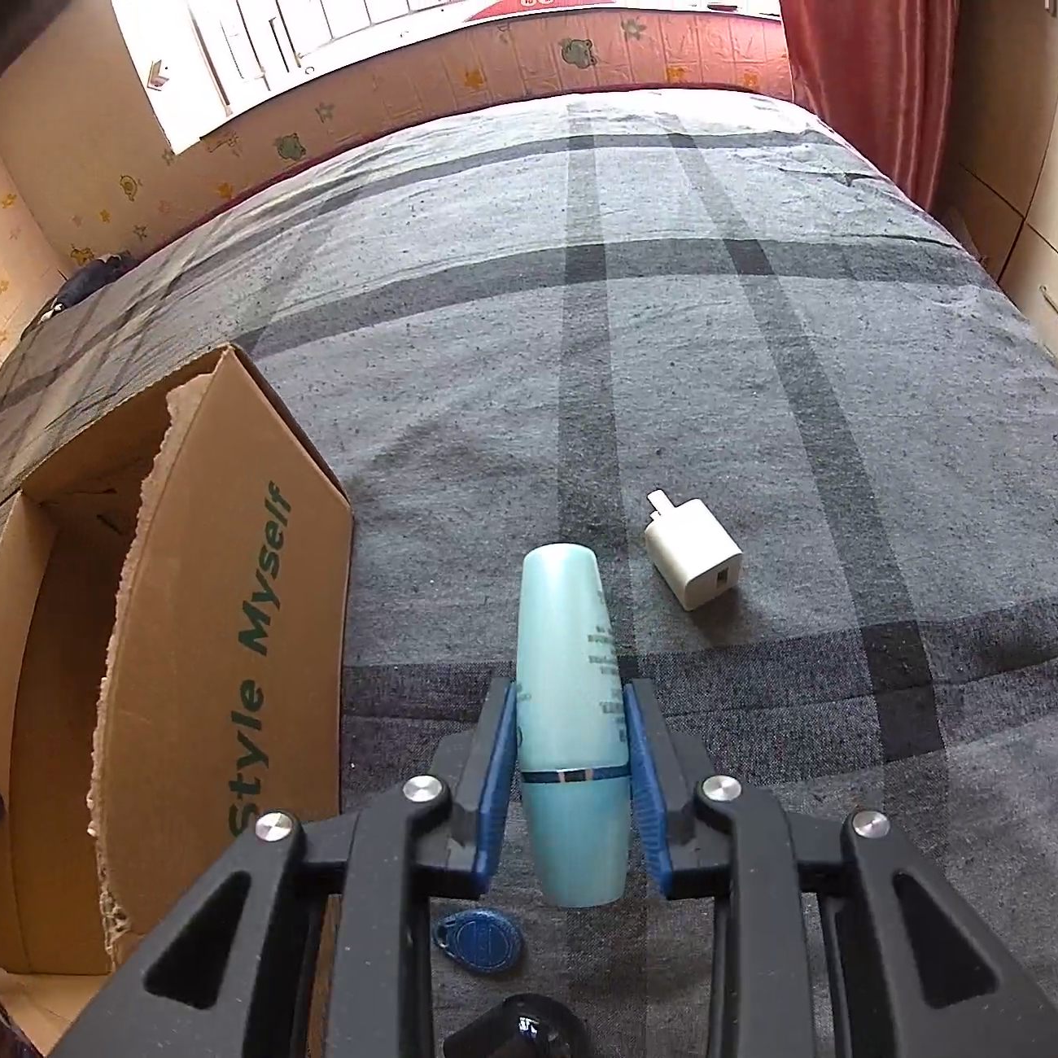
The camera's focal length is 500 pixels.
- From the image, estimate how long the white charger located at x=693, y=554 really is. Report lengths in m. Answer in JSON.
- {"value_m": 0.05}
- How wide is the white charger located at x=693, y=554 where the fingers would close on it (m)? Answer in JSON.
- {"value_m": 0.03}
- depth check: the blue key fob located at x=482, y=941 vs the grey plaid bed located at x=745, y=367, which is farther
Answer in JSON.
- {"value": "grey plaid bed"}
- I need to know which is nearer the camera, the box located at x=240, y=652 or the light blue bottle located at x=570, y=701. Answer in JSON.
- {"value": "light blue bottle"}
